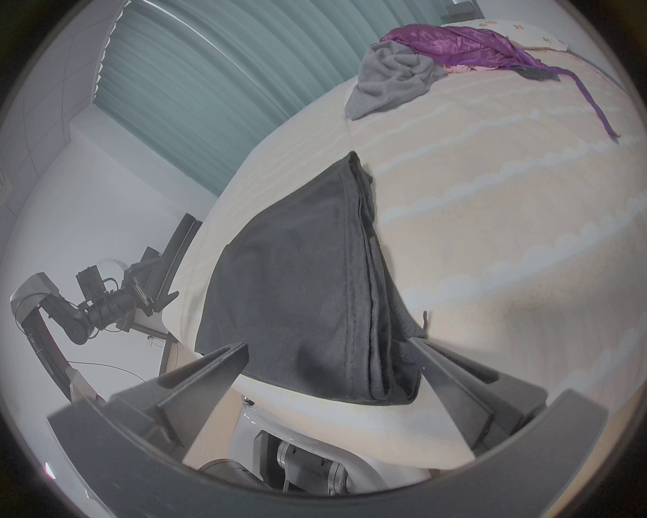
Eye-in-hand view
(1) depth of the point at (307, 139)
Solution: I'd say 16.4 inches.
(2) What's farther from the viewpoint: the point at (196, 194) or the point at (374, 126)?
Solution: I think the point at (196, 194).
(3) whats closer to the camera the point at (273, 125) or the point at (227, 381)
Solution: The point at (227, 381) is closer.
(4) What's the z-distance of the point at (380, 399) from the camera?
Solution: Around 3.0 inches.
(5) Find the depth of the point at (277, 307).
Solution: It's about 6.1 inches away.
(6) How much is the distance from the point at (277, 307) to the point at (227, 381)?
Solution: About 3.5 inches.
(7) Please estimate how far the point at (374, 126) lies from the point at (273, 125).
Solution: About 64.1 inches apart.
